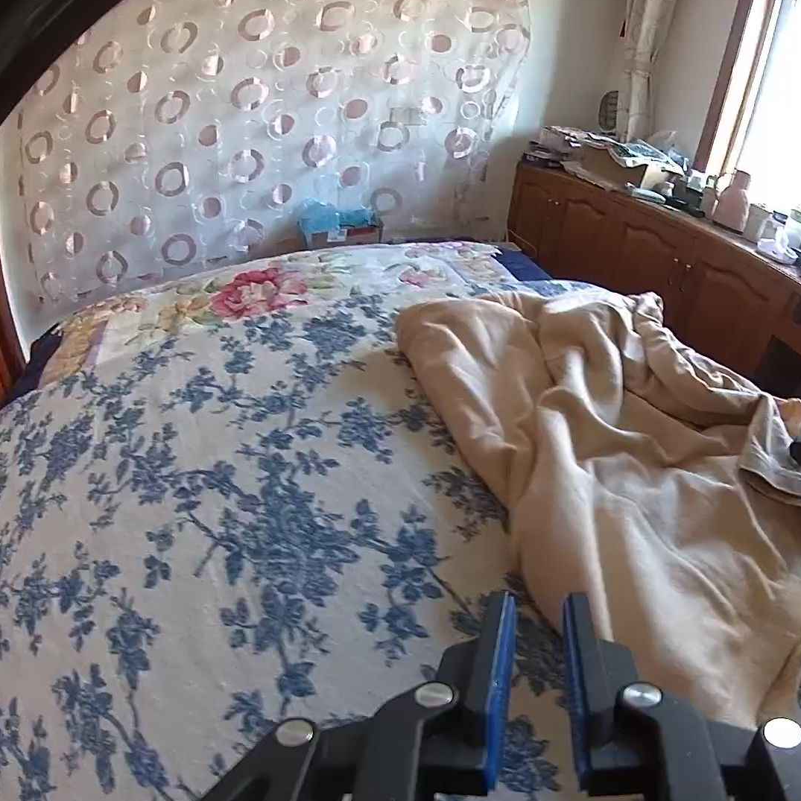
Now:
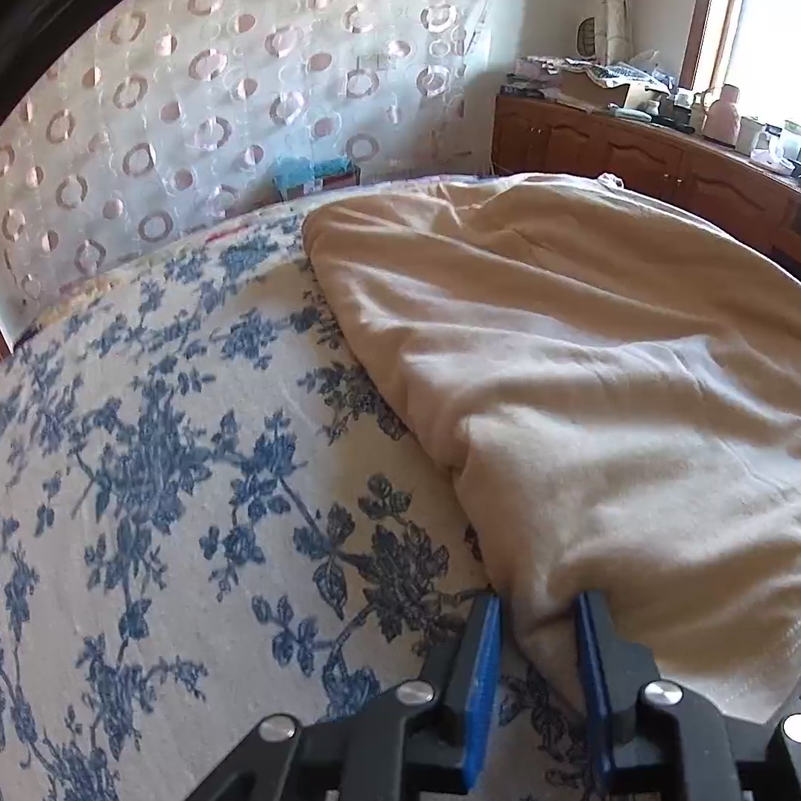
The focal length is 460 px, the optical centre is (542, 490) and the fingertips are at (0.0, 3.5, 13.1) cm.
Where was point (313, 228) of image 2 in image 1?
[410, 326]
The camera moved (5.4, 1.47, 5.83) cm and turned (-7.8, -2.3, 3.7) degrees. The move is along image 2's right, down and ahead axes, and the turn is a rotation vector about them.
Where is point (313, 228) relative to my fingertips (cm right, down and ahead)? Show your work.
Same point in image 1: (410, 326)
Lens distortion: too large to triangulate
Depth by eye: about 23.1 cm
Right of the camera: about -14.6 cm
Down from the camera: about -16.7 cm
Offset = (right, down, depth) - fingertips = (-14.6, -16.7, 23.1) - (0.0, 3.5, 13.1) = (-14.6, -20.2, 10.0) cm
Between the fingers? no
